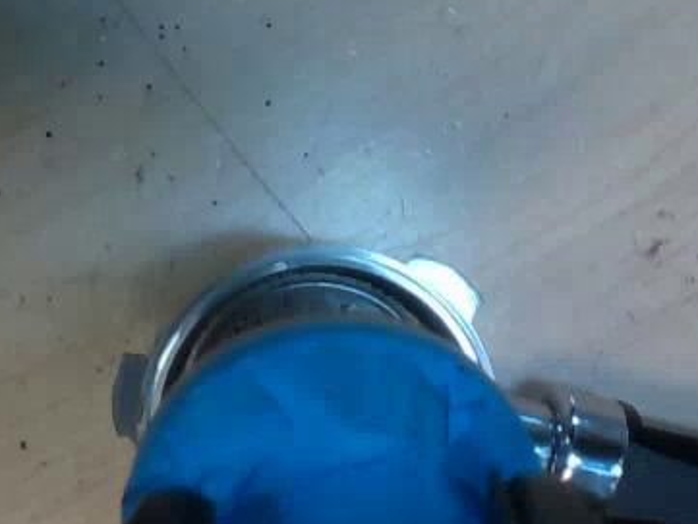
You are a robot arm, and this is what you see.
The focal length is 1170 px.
* **distance camera to the surface at (389, 60):** 23.1 cm
* **the blue tamper @ (335, 505) z distance from camera:** 11.0 cm
* **range to the wooden table @ (544, 60):** 23.8 cm
* **the surface at (410, 397) distance from viewpoint:** 12.5 cm
* **the surface at (155, 43) z distance from camera:** 22.1 cm
